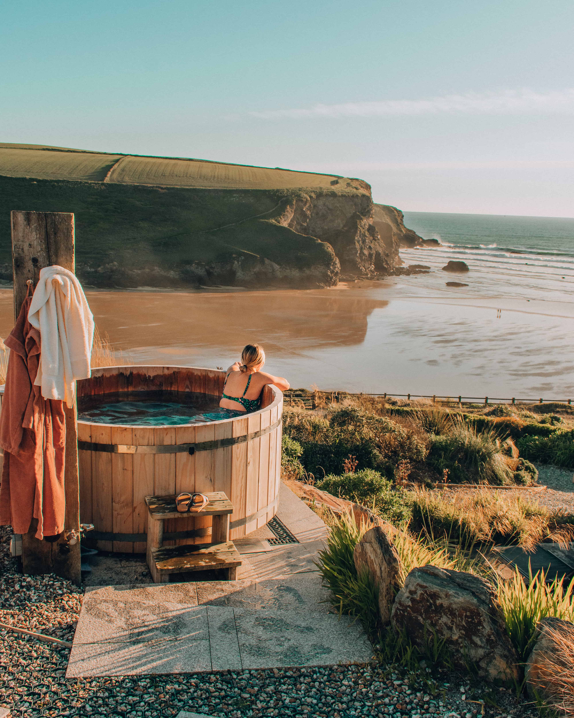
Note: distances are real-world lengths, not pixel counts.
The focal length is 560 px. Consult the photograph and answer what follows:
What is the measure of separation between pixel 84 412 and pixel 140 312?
28.7 meters

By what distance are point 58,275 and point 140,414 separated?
373cm

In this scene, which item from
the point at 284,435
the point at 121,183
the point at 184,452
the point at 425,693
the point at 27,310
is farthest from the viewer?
the point at 121,183

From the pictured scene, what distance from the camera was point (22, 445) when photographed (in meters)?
4.09

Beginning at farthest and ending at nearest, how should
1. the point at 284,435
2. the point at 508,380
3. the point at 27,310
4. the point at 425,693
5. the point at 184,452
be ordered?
the point at 508,380, the point at 284,435, the point at 184,452, the point at 27,310, the point at 425,693

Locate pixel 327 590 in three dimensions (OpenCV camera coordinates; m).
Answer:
(0.32, 1.84, 4.43)

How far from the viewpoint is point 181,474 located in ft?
16.1

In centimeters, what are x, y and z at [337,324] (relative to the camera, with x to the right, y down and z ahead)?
(301, -209, 3356)

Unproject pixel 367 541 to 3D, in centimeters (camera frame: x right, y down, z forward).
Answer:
(59, 134, 410)

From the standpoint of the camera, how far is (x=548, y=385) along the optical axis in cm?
2172

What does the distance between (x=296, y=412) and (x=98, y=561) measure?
27.5ft

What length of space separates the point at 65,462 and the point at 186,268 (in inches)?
2002

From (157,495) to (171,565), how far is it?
70 cm

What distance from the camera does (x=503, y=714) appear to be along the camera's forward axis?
3102mm

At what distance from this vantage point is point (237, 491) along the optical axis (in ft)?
17.3

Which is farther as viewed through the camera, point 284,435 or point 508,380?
point 508,380

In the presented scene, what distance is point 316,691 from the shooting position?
3.23 meters

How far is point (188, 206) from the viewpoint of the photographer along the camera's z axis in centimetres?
7138

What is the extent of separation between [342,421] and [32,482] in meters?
8.05

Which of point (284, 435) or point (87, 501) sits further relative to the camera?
point (284, 435)

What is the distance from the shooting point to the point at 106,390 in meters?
7.97

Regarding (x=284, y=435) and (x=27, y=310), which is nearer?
(x=27, y=310)

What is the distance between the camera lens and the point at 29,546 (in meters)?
4.31
